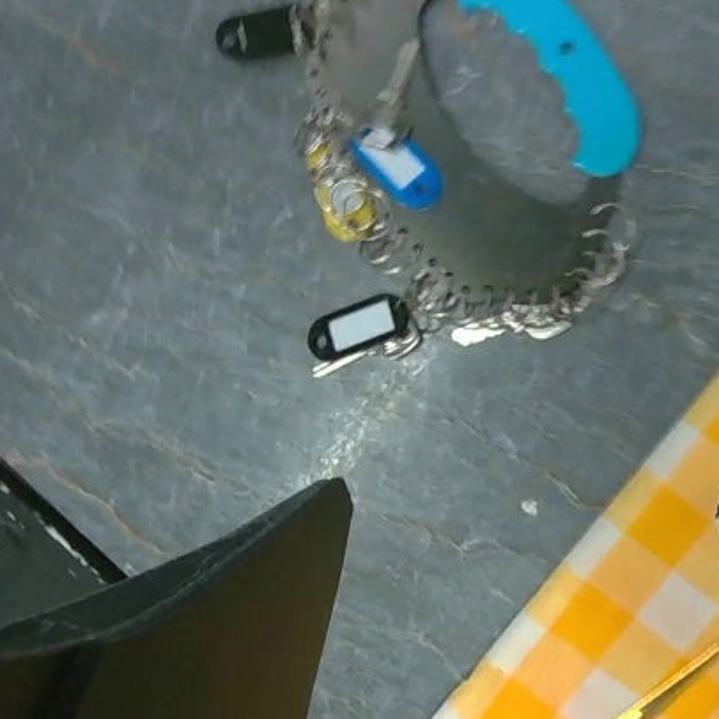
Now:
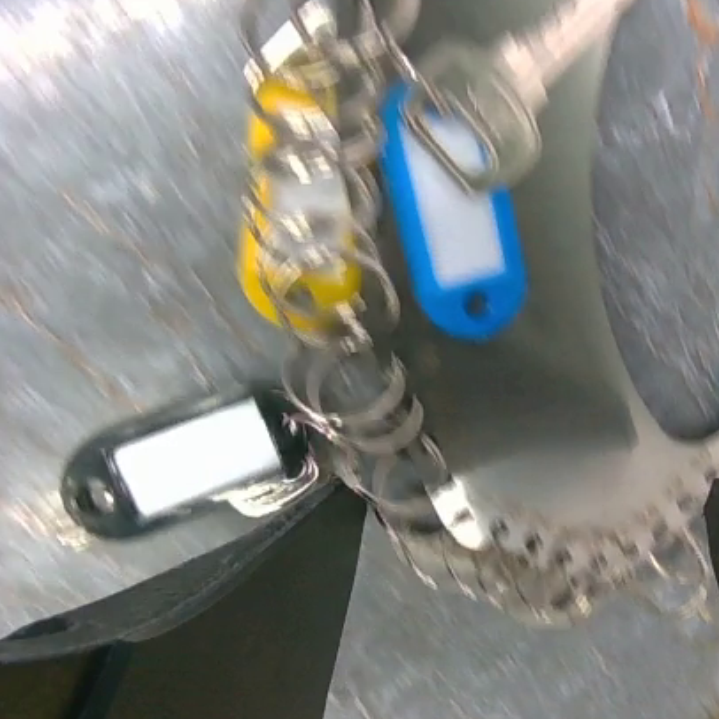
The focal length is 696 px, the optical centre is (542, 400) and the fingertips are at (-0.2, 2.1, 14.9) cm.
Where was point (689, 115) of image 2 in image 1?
[478, 66]
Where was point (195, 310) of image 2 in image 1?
[319, 250]
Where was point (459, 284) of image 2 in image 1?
[408, 185]
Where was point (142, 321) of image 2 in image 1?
[303, 264]
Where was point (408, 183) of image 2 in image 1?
[365, 157]
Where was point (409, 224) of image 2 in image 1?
[374, 171]
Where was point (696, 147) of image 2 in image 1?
[489, 75]
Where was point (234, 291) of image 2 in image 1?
[329, 236]
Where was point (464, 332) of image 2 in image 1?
[421, 204]
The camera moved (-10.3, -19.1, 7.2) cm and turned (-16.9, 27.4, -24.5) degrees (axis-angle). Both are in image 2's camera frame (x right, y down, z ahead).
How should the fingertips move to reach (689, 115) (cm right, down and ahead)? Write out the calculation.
Match in image 1: (478, 66)
Lens distortion: small
Without the rotation = (478, 66) rotated by (16.9, -27.4, 24.5) degrees = (318, -390)
Parallax in y = -390 - 115 = -505 px
Pixels from centre = -390 - 400 = -790 px
Depth = (focal length * move down - pixels from centre * move ahead) / parallax = (696 * (-19.1) - (-790) * 7.2) / (-505) = (-13293.6 - (-5688)) / (-505) = -7605.6 / (-505) = 15.1 cm
Right of the camera = (x - centre x) * depth / focal length = (689 - 542) * 15.1 / 696 = 3.2 cm
Down from the camera = (y - centre y) * depth / focal length = (115 - 400) * 15.1 / 696 = -6.2 cm
Offset = (right, down, depth) - fingertips = (3.2, -6.2, 15.1) - (-0.2, 2.1, 14.9) = (3.4, -8.3, 0.2) cm
Between the fingers? no
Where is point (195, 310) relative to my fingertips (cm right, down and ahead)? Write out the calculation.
Match in image 1: (319, 250)
Lens distortion: small
Without the rotation = (319, 250) rotated by (16.9, -27.4, 24.5) degrees = (-32, -307)
Parallax in y = -307 - 310 = -617 px
Pixels from centre = -307 - 400 = -707 px
Depth = (focal length * move down - pixels from centre * move ahead) / parallax = (696 * (-19.1) - (-707) * 7.2) / (-617) = (-13293.6 - (-5090.4)) / (-617) = -8203.2 / (-617) = 13.3 cm
Right of the camera = (x - centre x) * depth / focal length = (195 - 542) * 13.3 / 696 = -6.6 cm
Down from the camera = (y - centre y) * depth / focal length = (310 - 400) * 13.3 / 696 = -1.7 cm
Offset = (right, down, depth) - fingertips = (-6.6, -1.7, 13.3) - (-0.2, 2.1, 14.9) = (-6.4, -3.8, -1.6) cm
Between the fingers? no
